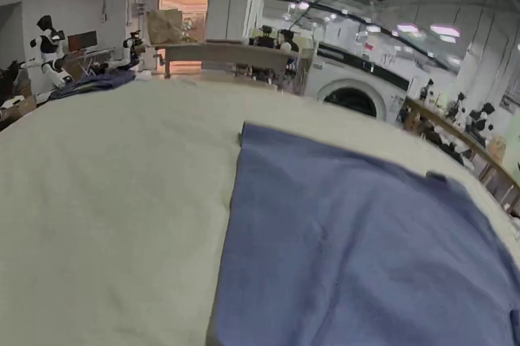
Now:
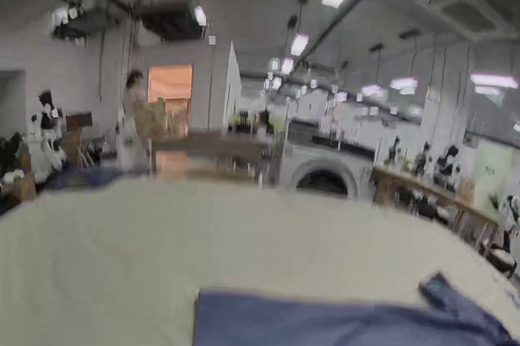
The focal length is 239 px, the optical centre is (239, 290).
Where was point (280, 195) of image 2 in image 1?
[306, 101]
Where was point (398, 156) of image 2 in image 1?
[430, 98]
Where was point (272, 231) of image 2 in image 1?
[302, 128]
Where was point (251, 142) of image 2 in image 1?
[275, 53]
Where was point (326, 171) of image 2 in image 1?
[356, 91]
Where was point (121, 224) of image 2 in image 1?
[137, 113]
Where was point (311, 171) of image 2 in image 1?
[340, 88]
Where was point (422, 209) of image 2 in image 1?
[449, 153]
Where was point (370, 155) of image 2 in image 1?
[403, 85]
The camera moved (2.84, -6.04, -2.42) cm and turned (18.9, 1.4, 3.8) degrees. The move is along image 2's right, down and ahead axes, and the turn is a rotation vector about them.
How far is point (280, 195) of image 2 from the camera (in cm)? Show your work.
Match in image 1: (306, 101)
Lens distortion: too large to triangulate
Depth ≈ 84.4 cm
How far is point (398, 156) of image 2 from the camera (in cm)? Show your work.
Match in image 1: (430, 98)
Lens distortion: too large to triangulate
Depth ≈ 484.2 cm
